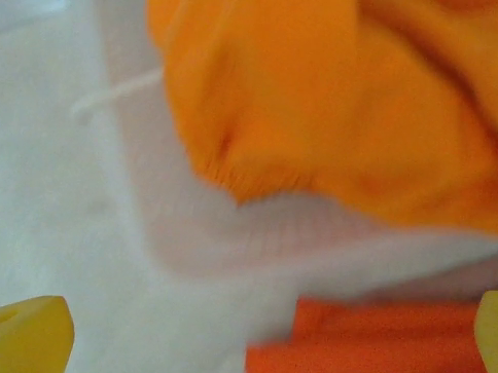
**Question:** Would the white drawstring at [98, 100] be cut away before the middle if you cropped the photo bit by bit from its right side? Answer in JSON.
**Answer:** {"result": "no"}

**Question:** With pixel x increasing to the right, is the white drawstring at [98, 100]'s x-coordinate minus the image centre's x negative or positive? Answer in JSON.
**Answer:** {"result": "negative"}

